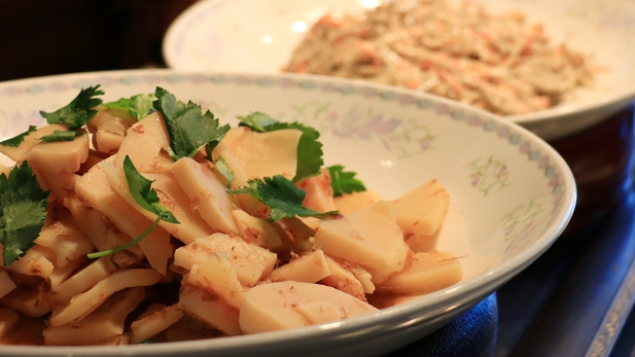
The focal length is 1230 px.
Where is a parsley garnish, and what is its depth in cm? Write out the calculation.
Position in the image: (280, 198)
Opposite edges: (231, 190), (337, 214)
Apparent size = √((337 - 231)² + (214 - 190)²) = 109 px
Real size ≈ 5.2 cm
Depth = focal length · real size / apparent size = 1230 · 5.2 / 109 = 58.7 cm
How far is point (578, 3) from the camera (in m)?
0.94
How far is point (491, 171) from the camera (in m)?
0.63
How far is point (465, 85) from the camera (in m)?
0.78
